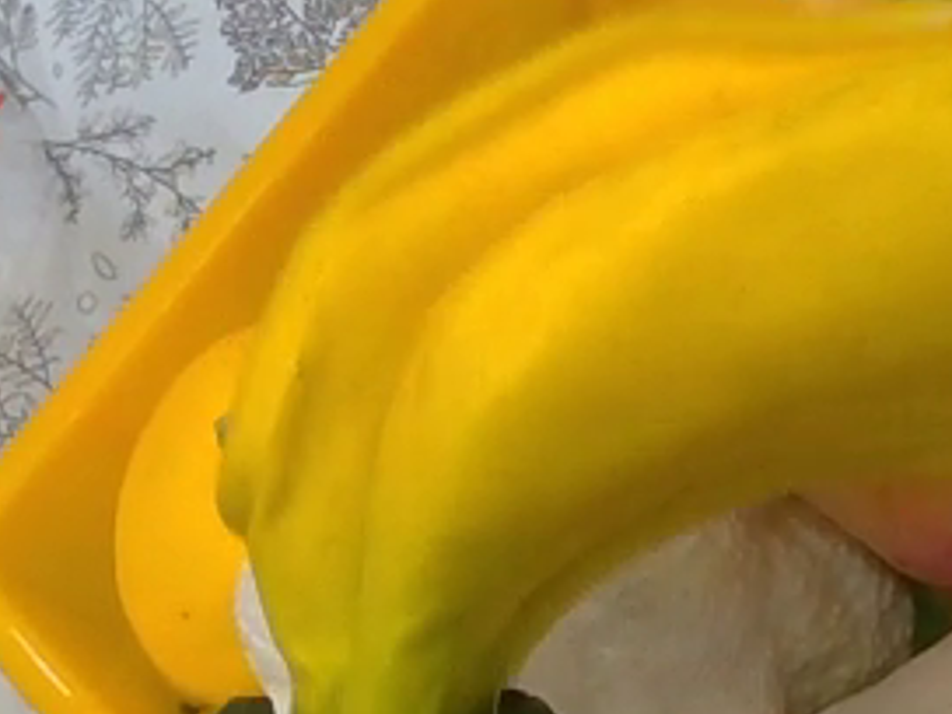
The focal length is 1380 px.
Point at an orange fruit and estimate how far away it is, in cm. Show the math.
Position in the image: (180, 554)
Opposite edges: (179, 377), (189, 703)
Apparent span = √((189 - 179)² + (703 - 377)²) = 326 px
True span ≈ 6.8 cm
Depth = focal length × true span / apparent span = 1380 × 6.8 / 326 = 28.8 cm
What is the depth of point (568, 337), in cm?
11.5
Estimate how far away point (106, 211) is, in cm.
38.9
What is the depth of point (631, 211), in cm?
11.5
